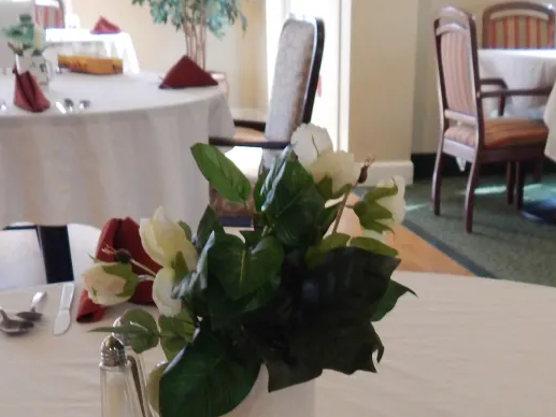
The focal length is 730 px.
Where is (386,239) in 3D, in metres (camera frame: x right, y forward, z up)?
(0.08, 0.54, -0.02)

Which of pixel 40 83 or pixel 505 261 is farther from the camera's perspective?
pixel 505 261

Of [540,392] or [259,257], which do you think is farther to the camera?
[540,392]

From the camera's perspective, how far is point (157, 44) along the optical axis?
20.0ft

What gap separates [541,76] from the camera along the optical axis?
3.44m

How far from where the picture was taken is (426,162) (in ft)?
14.5

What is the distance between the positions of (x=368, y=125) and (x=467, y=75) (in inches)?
36.0

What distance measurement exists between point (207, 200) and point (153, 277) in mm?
1673

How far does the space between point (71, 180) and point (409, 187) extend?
262 centimetres

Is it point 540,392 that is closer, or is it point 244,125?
point 540,392

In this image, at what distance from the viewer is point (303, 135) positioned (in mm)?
504

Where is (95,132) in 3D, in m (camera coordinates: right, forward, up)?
(-0.49, 1.91, 0.20)

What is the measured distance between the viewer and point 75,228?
11.0 feet

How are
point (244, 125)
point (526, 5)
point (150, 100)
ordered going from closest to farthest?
point (150, 100), point (244, 125), point (526, 5)

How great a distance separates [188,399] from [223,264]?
0.30 ft

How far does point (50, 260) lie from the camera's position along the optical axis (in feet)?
7.66

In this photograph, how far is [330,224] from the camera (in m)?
0.49

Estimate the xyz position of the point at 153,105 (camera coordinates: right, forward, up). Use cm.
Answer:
(-35, 202, 29)

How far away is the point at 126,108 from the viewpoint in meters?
1.99

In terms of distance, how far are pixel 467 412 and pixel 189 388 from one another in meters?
0.34

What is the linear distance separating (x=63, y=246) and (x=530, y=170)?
121 inches

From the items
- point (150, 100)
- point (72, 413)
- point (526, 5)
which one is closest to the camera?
point (72, 413)

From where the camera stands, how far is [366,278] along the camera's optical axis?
478 millimetres
